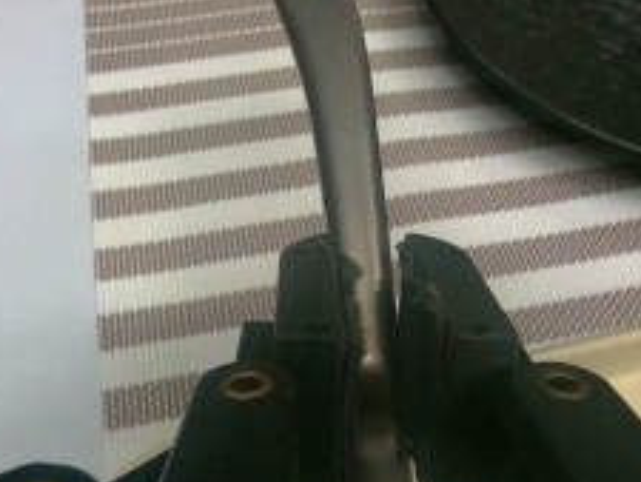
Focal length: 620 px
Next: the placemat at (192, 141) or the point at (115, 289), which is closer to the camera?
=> The point at (115, 289)
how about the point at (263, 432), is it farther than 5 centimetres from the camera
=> Yes
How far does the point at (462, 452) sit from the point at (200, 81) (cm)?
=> About 18.2 centimetres
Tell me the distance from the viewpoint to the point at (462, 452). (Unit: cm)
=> About 7.9 centimetres
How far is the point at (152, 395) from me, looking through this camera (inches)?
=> About 6.4 inches
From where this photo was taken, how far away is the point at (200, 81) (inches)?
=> About 9.0 inches
